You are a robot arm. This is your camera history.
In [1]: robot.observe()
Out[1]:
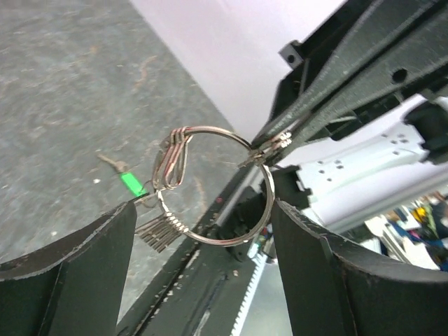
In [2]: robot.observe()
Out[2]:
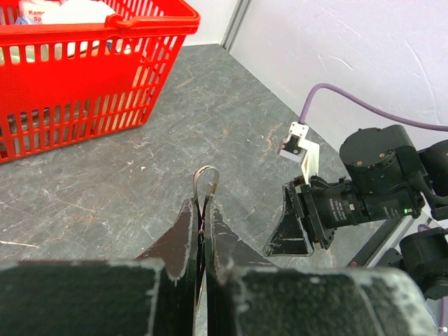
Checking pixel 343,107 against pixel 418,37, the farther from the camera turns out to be pixel 343,107.
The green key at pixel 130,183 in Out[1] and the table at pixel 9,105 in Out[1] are 18.8 centimeters apart.
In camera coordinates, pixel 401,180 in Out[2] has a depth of 34.0 centimeters.
